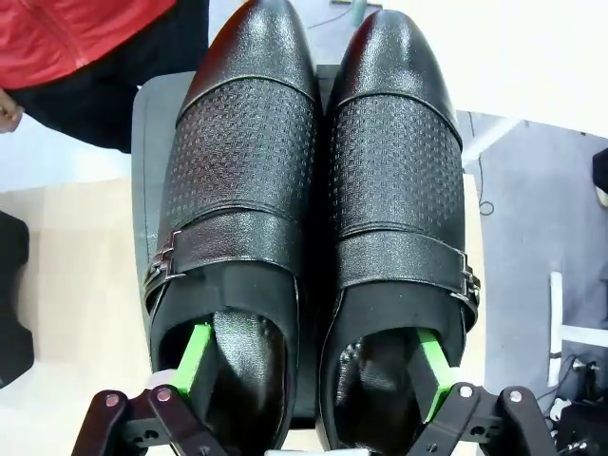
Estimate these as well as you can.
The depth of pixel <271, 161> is 138 millimetres.
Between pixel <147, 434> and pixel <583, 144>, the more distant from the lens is pixel <583, 144>.
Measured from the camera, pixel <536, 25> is 352 millimetres away.
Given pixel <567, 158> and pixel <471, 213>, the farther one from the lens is pixel <567, 158>.
